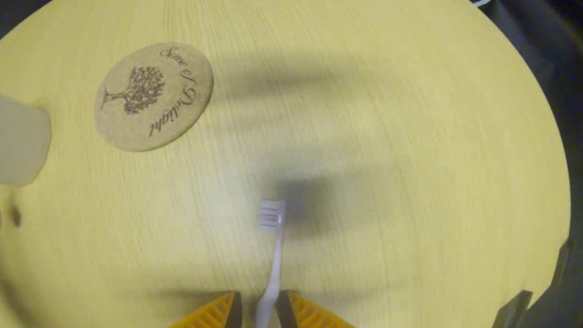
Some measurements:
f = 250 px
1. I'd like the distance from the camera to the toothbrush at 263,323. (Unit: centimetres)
12.5
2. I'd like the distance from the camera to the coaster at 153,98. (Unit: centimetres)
14.6
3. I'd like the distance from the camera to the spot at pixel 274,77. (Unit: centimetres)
16.2
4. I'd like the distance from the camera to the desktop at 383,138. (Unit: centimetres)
16.2
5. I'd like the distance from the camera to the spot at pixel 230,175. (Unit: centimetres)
14.6
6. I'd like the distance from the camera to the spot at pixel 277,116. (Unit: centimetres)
15.7
